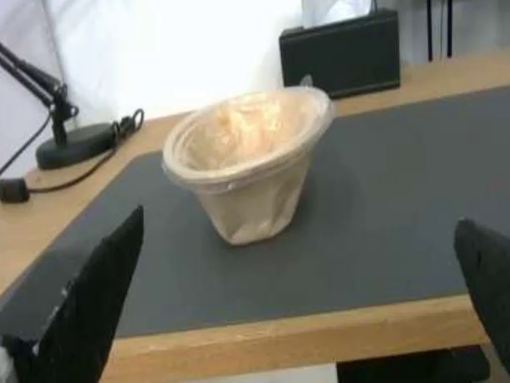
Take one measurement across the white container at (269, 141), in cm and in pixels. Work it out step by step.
True size ≈ 13.9 cm
Edges: (200, 202), (325, 94)
Size in the image = √((325 − 200)² + (202 − 94)²) = 165 px
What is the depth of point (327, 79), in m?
0.683
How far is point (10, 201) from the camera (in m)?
0.586
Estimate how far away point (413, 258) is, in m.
0.296
